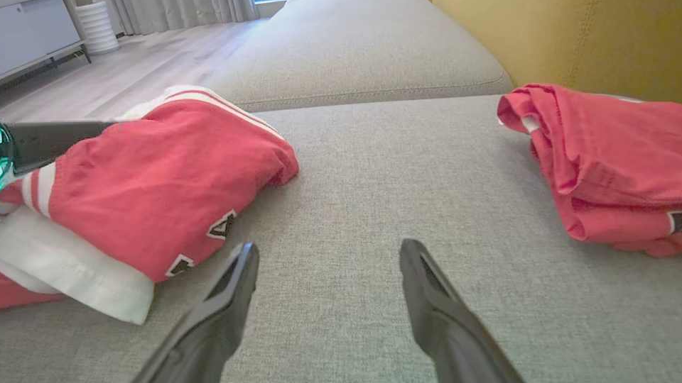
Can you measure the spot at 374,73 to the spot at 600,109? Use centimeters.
39.5 centimeters
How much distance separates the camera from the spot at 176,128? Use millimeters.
203 millimeters
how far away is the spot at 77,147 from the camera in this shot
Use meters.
0.183 meters
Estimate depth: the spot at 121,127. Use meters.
0.197 meters
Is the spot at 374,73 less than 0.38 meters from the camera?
no
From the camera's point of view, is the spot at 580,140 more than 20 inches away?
no
